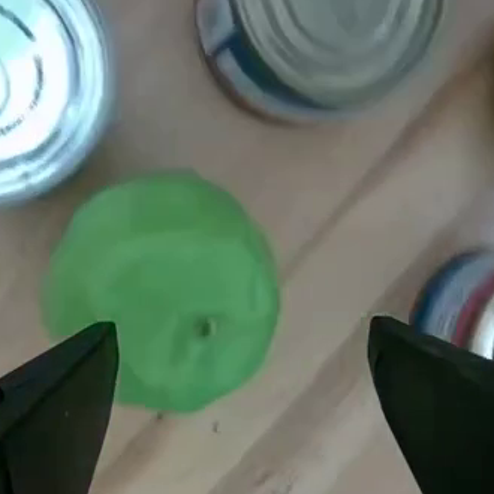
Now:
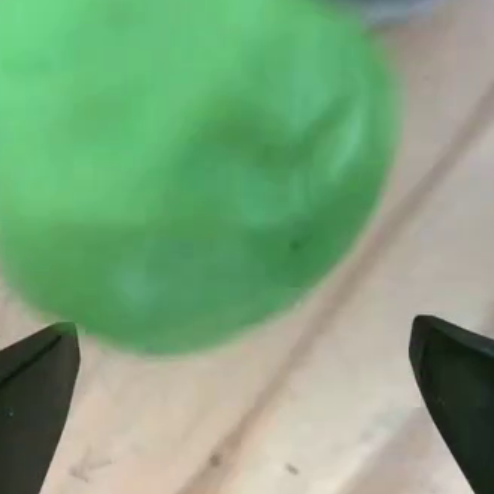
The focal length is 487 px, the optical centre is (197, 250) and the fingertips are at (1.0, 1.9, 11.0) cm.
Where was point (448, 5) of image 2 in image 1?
[339, 119]
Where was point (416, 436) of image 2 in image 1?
[310, 410]
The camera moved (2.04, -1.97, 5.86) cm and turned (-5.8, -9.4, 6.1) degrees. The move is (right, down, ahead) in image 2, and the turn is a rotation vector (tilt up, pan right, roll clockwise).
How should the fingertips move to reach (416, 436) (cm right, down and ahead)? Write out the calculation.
Match in image 1: (310, 410)
Lens distortion: small
With the camera's turn undone = (310, 410) rotated by (5.8, 9.4, -6.1) degrees = (408, 347)
Disparity in y = 347 - 436 = -89 px
Pixels from centre = 347 - 250 = 97 px
Depth = (focal length * move down - pixels from centre * move ahead) / disparity = (487 * (-1.97) - 97 * 5.86) / (-89) = (-959.39 - 568.42) / (-89) = -1527.81 / (-89) = 17.2 cm
Right of the camera = (x - centre x) * depth / focal length = (416 - 197) * 17.2 / 487 = 7.7 cm
Down from the camera = (y - centre y) * depth / focal length = (436 - 250) * 17.2 / 487 = 6.6 cm
Offset = (right, down, depth) - fingertips = (7.7, 6.6, 17.2) - (1.0, 1.9, 11.0) = (6.7, 4.7, 6.2) cm
Is that point where the fingertips would close? no
